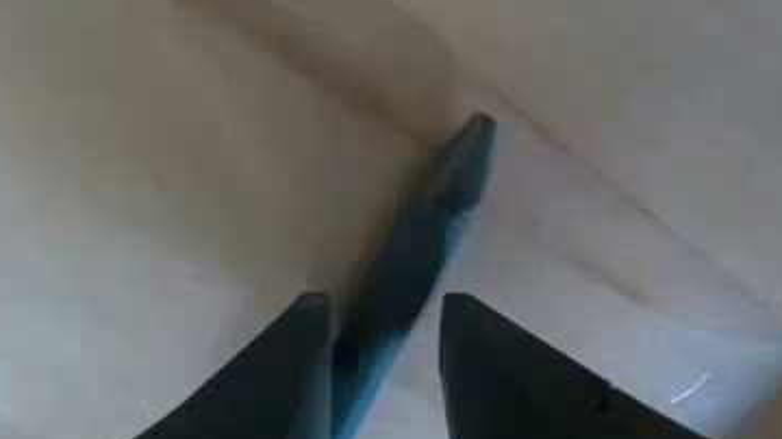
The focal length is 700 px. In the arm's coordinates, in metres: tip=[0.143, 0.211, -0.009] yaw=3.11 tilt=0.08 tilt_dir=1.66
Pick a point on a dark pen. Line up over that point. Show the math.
Dark pen: pixel (437, 201)
Where the gripper would land: (384, 318)
Error right in the image ≈ 0.007 m
Error up in the image ≈ 0.019 m
Image right, in the arm's axes = (cos(yaw), sin(yaw)) = (cos(3.11), sin(3.11)) = (-1.000, 0.032)
Image up, in the arm's axes = (-sin(yaw), cos(yaw)) = (-0.032, -1.000)
Move = error right × image right + error up × image up = 0.007 × (-1.000, 0.032) + 0.019 × (-0.032, -1.000) = (-0.008, -0.019) m
Goal = tip + move = (0.143, 0.211) + (-0.008, -0.019) = (0.135, 0.192) m
Length of the move = √((-0.008)² + (-0.019)²) = 0.021 m
Already lined up (within 0.02 m)? 0.021 ≥ 0.02, so no
